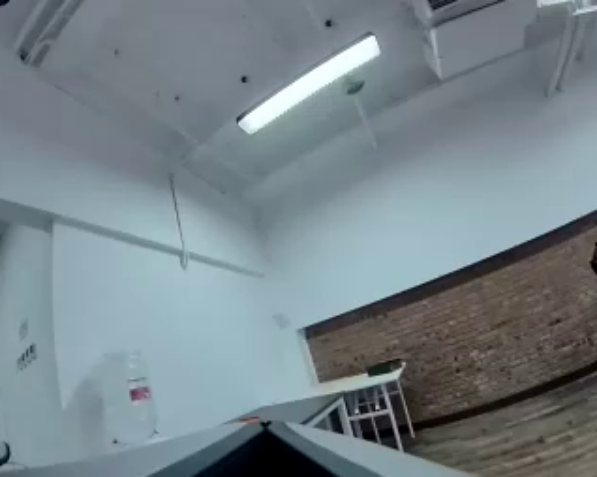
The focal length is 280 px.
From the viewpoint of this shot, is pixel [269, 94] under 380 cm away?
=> Yes.
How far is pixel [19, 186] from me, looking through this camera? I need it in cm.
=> Estimated at 112.2 cm.
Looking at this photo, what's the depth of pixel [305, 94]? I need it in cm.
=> It's roughly 200.0 cm from the lens.
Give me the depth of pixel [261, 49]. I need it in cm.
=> Approximately 212.1 cm.
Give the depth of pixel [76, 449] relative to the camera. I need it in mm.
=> 819 mm from the camera.
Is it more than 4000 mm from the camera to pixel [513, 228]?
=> No.
